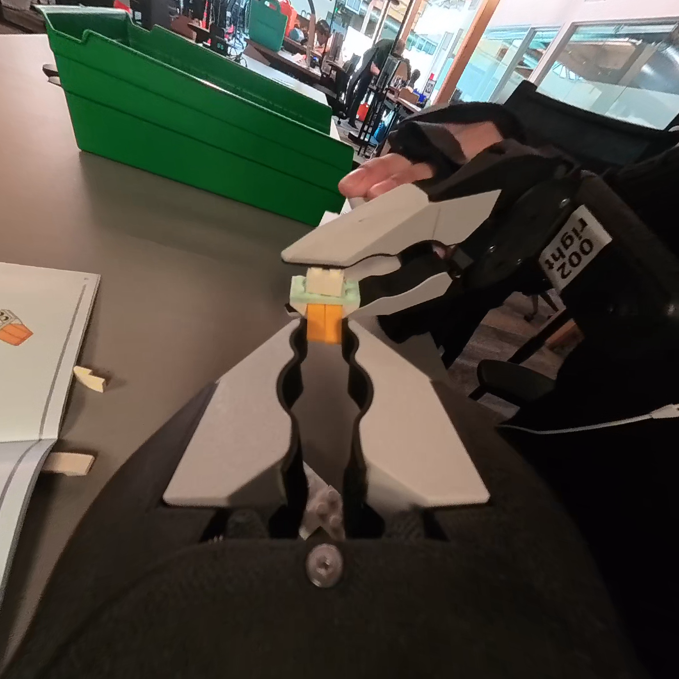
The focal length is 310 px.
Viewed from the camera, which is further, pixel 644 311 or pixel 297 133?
pixel 297 133

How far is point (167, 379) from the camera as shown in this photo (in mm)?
181

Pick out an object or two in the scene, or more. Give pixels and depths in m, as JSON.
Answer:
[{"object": "small lego assembly", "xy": [324, 301], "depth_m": 0.144}, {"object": "open instruction booklet", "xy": [6, 354], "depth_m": 0.150}, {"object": "grey worktop", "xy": [157, 228], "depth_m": 0.281}]

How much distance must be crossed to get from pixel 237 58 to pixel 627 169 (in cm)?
203.5

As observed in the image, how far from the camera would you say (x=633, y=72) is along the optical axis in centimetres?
402.8

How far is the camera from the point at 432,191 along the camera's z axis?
0.134 meters

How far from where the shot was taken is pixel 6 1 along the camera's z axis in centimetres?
280.4

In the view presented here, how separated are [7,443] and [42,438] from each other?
11 millimetres

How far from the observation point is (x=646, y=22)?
383.2 centimetres

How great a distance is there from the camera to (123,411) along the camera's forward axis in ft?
0.517

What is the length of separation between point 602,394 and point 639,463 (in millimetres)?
53

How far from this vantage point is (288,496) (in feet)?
0.233

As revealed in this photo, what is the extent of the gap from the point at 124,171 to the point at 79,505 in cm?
34.2

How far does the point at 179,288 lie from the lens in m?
0.238

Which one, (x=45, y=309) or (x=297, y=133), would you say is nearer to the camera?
(x=45, y=309)

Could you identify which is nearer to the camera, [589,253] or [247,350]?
[589,253]

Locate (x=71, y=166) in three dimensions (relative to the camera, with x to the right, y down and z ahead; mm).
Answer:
(-256, -164, 297)

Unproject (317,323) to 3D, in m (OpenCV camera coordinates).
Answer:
(-0.010, -0.007, 0.142)
